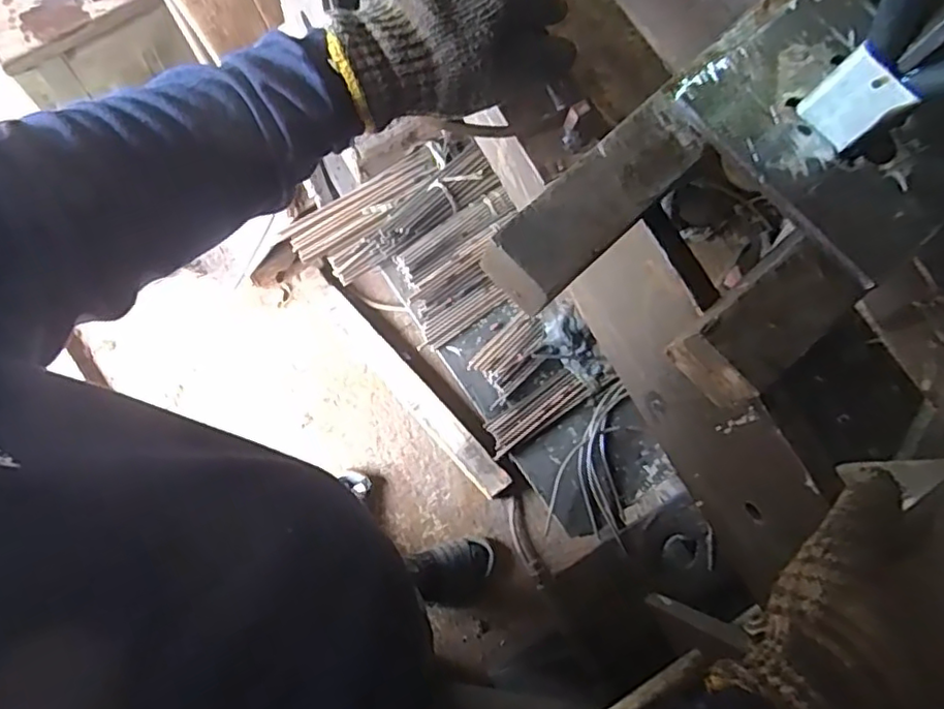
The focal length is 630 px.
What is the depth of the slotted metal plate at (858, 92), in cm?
34.5
